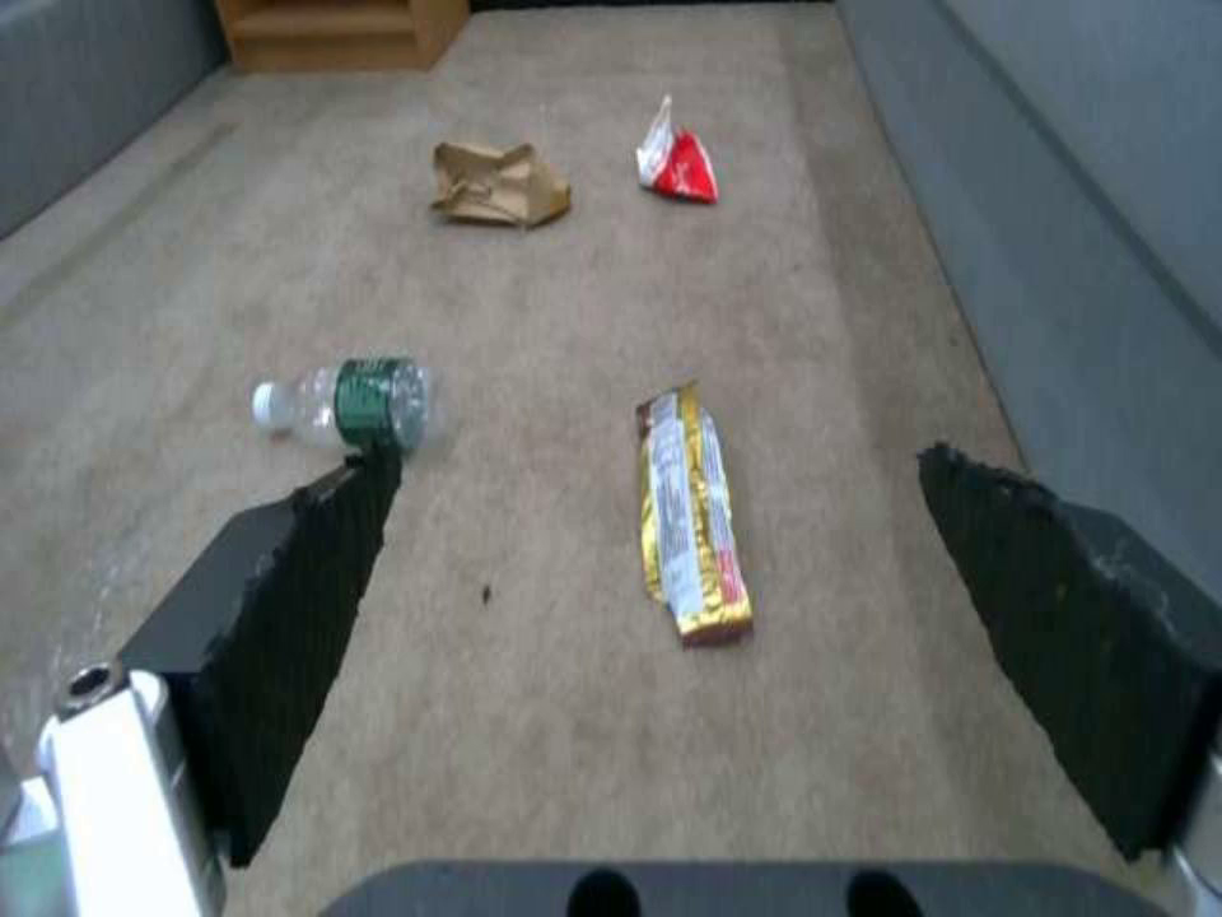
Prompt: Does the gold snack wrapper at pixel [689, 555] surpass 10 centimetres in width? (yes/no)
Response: no

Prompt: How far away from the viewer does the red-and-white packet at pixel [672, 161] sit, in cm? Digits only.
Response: 83.0

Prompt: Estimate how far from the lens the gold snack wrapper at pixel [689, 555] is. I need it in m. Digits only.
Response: 0.451

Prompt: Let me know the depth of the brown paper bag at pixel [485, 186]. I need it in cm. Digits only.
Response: 79.3

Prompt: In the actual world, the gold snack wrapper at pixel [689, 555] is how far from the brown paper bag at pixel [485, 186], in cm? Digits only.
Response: 51.4

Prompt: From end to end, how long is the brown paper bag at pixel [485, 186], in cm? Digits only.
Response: 16.8

